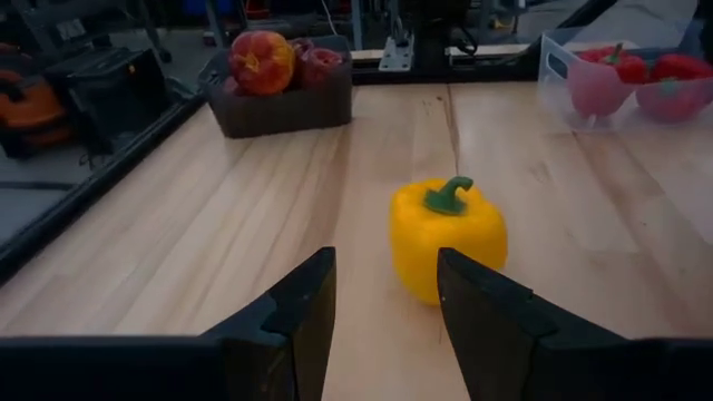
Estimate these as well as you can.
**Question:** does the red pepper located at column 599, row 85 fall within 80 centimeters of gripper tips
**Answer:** Yes

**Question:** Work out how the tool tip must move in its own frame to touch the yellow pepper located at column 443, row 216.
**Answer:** 4.1 centimeters to the right, then 2.7 centimeters down, then 10.7 centimeters forward

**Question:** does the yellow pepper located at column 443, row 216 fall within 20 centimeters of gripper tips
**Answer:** Yes

